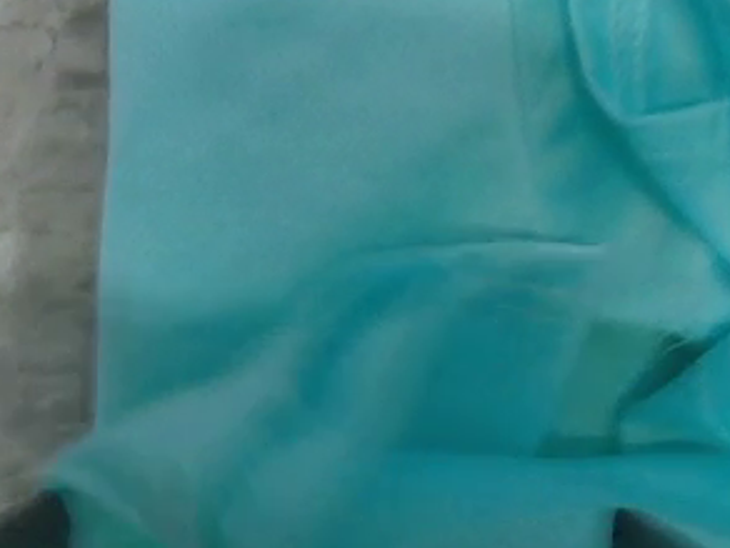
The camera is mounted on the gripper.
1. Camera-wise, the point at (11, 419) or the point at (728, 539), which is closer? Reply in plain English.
Between the point at (11, 419) and the point at (728, 539), the one that comes first in depth is the point at (11, 419).
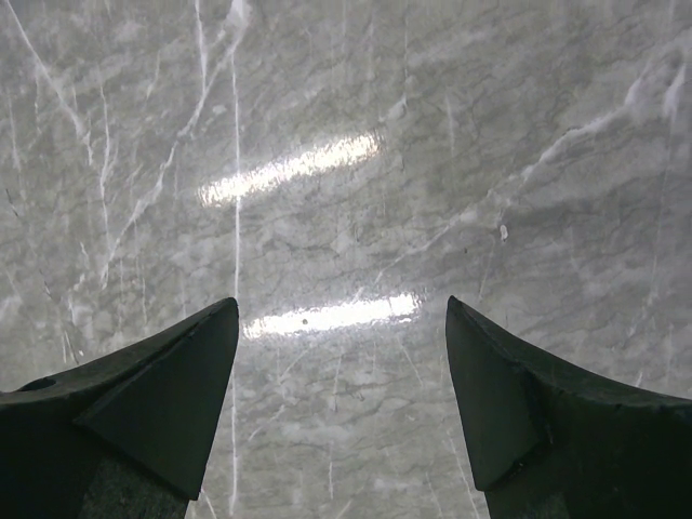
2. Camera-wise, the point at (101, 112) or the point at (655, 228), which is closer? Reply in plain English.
Between the point at (101, 112) and the point at (655, 228), the one that comes first in depth is the point at (655, 228).
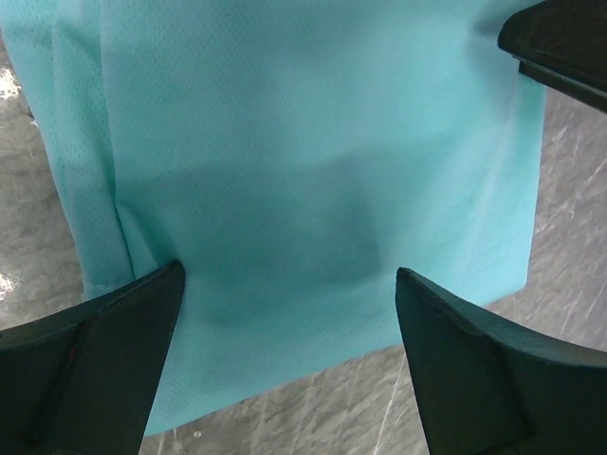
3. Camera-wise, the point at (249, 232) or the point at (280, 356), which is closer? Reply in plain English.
Between the point at (249, 232) and the point at (280, 356), the one that comes first in depth is the point at (249, 232).
